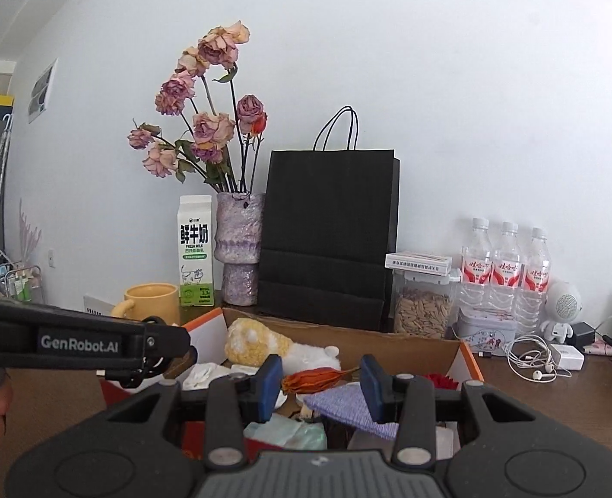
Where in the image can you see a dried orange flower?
(316,381)

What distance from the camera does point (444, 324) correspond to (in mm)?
502

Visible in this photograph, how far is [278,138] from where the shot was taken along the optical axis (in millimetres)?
718

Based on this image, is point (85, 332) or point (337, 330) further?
point (337, 330)

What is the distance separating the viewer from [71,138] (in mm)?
1104

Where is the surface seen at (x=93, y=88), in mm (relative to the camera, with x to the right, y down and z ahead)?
(-905, -712, 1020)

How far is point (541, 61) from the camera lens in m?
0.466

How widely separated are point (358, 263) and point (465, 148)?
320mm

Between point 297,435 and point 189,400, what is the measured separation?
0.467 ft

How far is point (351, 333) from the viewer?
0.378 m

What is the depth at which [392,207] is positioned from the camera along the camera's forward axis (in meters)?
0.533

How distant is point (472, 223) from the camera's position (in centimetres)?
57.5

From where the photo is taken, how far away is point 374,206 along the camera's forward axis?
0.539m

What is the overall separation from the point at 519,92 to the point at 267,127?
0.572m

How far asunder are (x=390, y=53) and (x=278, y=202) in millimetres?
417

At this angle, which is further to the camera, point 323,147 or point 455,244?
point 323,147

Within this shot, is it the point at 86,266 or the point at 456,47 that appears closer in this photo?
the point at 456,47

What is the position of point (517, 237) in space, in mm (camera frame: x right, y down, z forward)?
(407, -32, 526)
